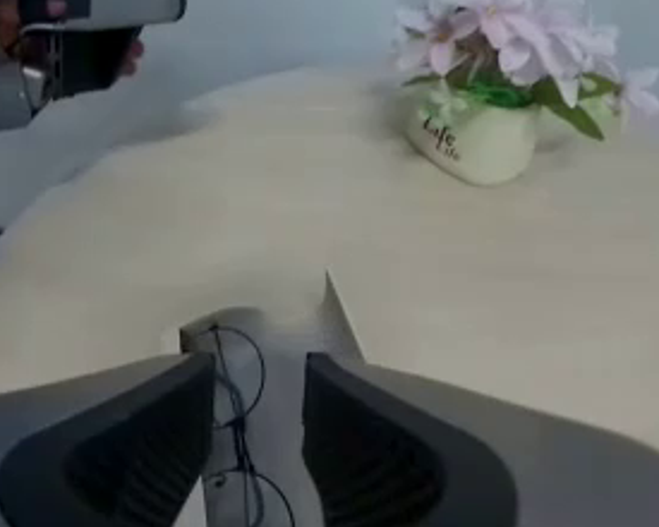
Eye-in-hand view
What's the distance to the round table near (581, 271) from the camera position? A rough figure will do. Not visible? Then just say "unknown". 256 millimetres
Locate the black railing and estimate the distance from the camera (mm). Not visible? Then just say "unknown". unknown
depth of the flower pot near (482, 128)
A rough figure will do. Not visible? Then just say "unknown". 286 millimetres
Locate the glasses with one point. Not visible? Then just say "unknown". unknown
